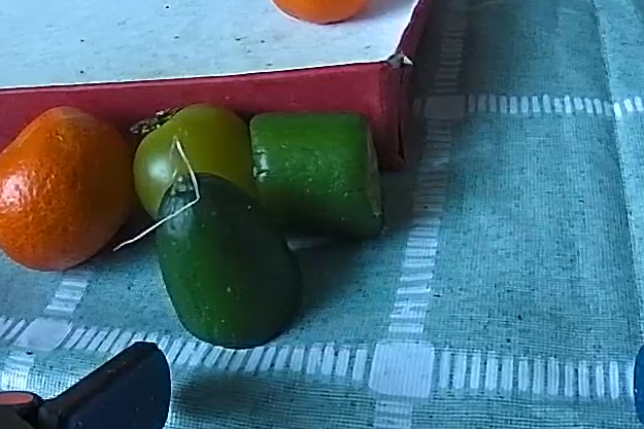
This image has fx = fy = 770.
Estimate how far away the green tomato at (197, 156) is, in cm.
20.1
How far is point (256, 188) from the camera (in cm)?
18.7
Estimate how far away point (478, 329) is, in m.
0.171
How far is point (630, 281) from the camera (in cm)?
18.2
